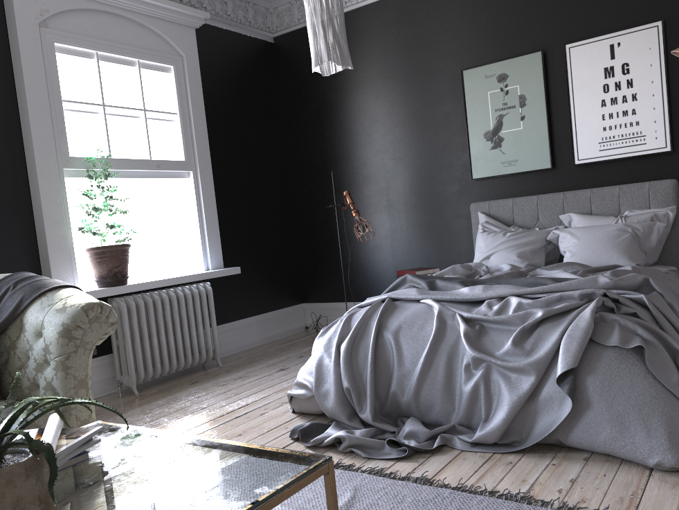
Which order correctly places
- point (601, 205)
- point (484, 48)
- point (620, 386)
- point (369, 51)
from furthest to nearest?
point (369, 51) > point (484, 48) > point (601, 205) > point (620, 386)

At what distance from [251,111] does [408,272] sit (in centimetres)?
268

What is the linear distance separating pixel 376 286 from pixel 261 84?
268 centimetres

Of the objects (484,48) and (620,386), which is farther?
(484,48)

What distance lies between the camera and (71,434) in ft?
6.21

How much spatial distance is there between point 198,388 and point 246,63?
12.4 feet

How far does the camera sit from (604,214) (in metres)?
5.31

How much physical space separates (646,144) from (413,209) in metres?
2.28

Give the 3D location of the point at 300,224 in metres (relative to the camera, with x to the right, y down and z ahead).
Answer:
(-0.47, -0.37, 7.41)

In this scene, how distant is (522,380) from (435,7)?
14.4ft

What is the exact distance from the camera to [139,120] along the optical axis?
5.59 meters

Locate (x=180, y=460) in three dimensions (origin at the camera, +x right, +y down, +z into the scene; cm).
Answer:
(-47, 60, 178)

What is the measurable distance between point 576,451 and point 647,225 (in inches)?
101

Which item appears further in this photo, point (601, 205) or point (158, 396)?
point (601, 205)

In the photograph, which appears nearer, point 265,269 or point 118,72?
point 118,72

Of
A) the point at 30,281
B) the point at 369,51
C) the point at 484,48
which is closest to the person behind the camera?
the point at 30,281

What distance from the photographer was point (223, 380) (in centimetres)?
526

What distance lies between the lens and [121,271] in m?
5.07

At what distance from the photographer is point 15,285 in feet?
11.7

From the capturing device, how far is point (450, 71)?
616 cm

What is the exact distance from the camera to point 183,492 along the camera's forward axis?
155cm

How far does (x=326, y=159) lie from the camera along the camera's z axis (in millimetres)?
7105

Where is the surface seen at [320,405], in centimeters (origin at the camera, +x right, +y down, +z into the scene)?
(-12, 90, 363)
